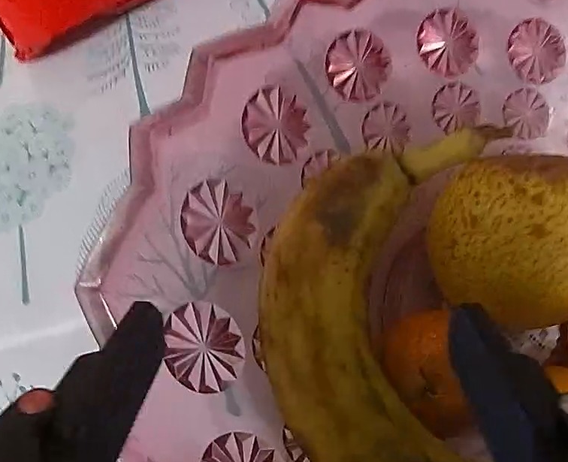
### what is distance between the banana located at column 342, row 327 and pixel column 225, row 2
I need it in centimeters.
About 22.0 cm.

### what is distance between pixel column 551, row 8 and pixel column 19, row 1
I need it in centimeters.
About 28.4 cm.

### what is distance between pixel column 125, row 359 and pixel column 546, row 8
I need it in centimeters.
About 20.8 cm.

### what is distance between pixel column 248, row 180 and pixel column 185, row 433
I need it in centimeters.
About 8.8 cm.

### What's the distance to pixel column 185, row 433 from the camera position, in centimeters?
About 12.0 cm.

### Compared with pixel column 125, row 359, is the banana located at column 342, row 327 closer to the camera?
No.

